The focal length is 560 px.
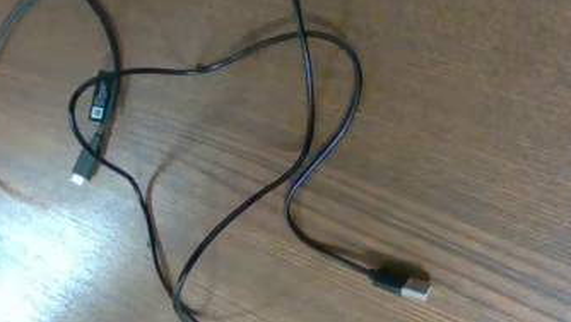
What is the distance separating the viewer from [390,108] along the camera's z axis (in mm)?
306

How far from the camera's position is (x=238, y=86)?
1.108 ft

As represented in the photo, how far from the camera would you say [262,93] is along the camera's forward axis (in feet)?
1.090

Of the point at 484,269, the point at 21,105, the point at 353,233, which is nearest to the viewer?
the point at 484,269

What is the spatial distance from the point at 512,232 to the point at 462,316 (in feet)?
0.169

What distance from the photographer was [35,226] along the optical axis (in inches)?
16.34

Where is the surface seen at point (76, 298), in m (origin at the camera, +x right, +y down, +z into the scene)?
(-0.159, 0.105, 0.405)

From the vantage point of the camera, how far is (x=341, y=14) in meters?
0.311

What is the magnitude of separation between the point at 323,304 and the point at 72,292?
7.86 inches

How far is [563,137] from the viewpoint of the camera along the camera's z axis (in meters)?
0.277

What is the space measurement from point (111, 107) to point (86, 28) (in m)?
0.060

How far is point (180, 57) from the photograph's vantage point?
1.154 feet

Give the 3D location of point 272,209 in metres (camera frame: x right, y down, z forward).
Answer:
(-0.009, 0.029, 0.337)

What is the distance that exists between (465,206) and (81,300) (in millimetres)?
281

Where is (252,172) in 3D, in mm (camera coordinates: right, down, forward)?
(-21, 7, 340)

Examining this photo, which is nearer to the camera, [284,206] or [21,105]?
[284,206]

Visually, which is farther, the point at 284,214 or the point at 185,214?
the point at 185,214

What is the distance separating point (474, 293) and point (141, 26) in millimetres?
257

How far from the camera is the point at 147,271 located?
37.7 centimetres

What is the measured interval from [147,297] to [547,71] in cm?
27.9

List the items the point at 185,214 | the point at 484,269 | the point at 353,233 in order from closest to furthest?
the point at 484,269, the point at 353,233, the point at 185,214

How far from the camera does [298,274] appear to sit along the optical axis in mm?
335

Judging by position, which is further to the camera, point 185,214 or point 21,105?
point 21,105
